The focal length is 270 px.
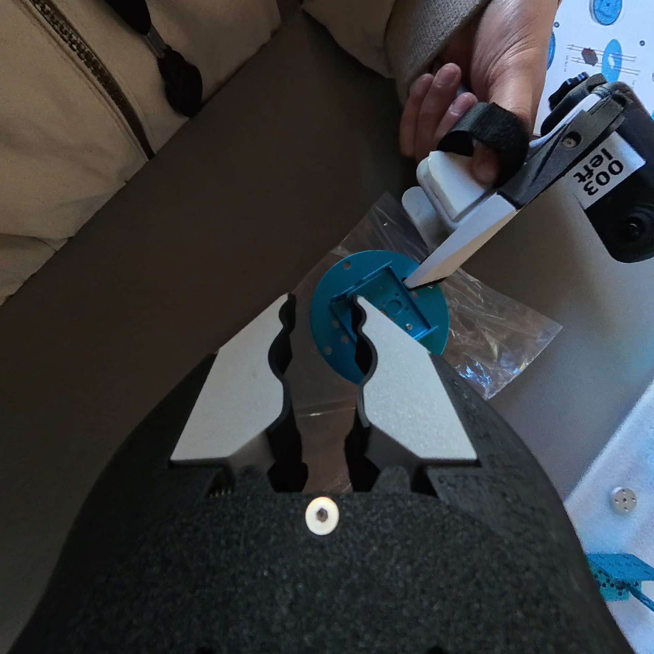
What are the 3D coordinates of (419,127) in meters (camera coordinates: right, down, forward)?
(0.062, -0.134, 0.184)

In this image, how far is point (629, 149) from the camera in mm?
165

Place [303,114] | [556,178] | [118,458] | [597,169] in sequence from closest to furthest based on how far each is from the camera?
1. [118,458]
2. [556,178]
3. [597,169]
4. [303,114]

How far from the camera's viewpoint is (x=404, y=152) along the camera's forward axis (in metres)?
0.204

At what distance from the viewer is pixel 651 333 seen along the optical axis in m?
0.240

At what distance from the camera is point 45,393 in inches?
8.01

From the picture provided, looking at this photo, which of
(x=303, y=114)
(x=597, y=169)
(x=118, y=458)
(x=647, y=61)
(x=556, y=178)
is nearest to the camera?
(x=118, y=458)

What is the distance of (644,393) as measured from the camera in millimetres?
237

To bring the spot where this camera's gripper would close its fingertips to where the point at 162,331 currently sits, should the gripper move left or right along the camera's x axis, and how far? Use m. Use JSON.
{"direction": "left", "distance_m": 0.125}

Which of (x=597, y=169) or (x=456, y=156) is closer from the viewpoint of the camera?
(x=456, y=156)

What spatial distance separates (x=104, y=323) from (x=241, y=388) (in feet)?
0.634

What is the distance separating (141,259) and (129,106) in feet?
0.317

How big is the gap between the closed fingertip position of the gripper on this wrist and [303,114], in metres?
0.175

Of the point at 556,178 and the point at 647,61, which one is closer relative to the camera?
the point at 556,178

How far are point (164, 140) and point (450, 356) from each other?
0.283 metres

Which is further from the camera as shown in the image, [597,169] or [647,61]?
[647,61]

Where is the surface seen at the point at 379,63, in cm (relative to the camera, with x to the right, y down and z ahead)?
(4.2, -20.6, 21.5)

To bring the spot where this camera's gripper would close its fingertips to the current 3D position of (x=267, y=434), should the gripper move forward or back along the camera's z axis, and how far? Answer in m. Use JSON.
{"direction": "back", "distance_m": 0.084}

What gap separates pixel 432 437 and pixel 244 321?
0.582 ft

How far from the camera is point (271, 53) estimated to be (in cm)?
22.4

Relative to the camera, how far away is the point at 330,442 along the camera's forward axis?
0.716 feet

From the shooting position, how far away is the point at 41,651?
0.039 m

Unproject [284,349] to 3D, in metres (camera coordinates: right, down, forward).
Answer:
(-0.016, 0.009, 0.103)

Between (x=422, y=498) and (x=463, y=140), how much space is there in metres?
0.176

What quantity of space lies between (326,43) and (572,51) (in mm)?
216

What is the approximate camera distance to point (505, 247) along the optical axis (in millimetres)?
233

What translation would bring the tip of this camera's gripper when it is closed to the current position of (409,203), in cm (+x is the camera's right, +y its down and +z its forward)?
(5.7, -6.9, 3.4)
